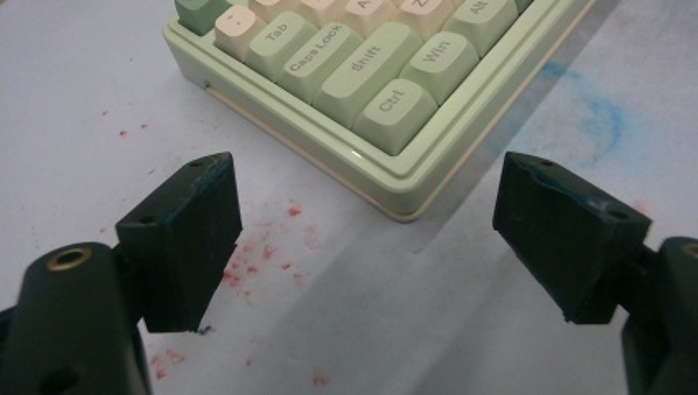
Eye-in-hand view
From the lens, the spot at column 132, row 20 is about 22.6 centimetres away.
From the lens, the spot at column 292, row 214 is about 13.5 centimetres away.
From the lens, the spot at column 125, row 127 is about 18.0 centimetres away.
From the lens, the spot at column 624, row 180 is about 11.1 centimetres away.
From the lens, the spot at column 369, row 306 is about 11.3 centimetres away.
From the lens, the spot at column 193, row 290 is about 7.8 centimetres away.
